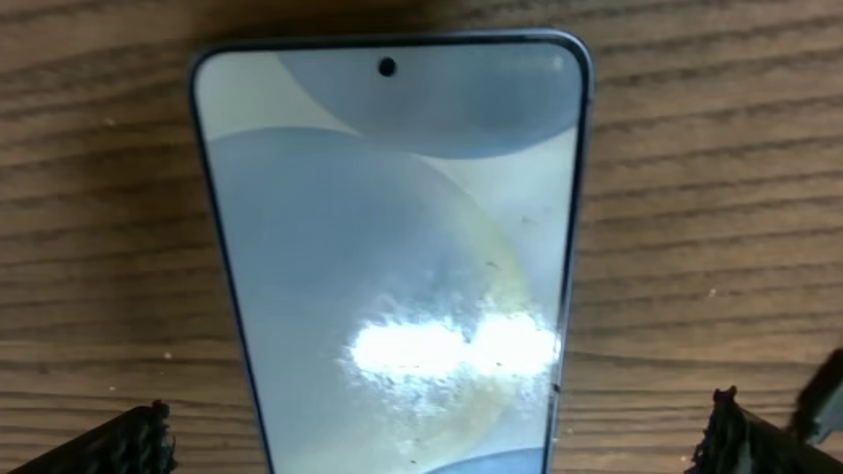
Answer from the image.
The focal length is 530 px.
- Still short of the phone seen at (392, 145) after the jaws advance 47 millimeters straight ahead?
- No.
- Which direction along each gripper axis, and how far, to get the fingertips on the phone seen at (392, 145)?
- Left: 5 millimeters, up: 46 millimeters, forward: 30 millimeters.
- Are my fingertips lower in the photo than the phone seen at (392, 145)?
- Yes.
